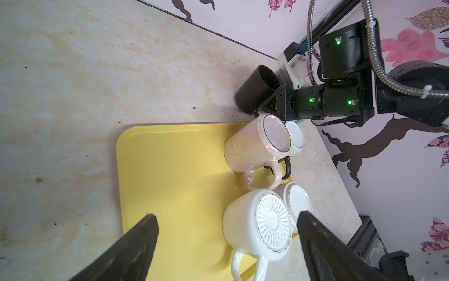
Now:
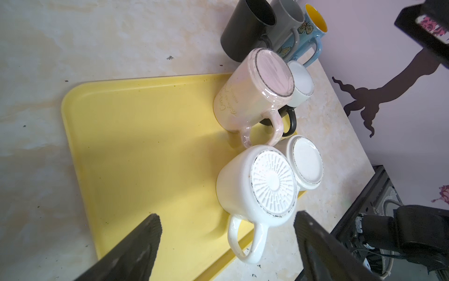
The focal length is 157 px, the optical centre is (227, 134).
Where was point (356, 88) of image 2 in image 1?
[342, 142]
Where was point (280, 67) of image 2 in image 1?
[281, 128]
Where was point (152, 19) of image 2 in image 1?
[183, 78]
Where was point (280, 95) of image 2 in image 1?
[280, 150]
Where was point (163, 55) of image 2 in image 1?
[189, 105]
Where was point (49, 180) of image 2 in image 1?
[97, 201]
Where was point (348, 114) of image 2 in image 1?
[336, 164]
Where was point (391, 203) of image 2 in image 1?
[378, 255]
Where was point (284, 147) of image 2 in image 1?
[281, 191]
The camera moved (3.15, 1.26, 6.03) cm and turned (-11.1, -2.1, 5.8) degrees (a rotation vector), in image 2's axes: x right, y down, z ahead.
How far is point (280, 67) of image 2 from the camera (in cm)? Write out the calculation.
In image 1: (281, 128)
Lens distortion: small, but non-square pixels can throw off triangulation
Depth by eye ≈ 22.5 cm
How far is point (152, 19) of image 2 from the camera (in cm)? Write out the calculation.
In image 1: (183, 78)
Lens distortion: small, but non-square pixels can throw off triangulation
Depth by eye ≈ 28.9 cm
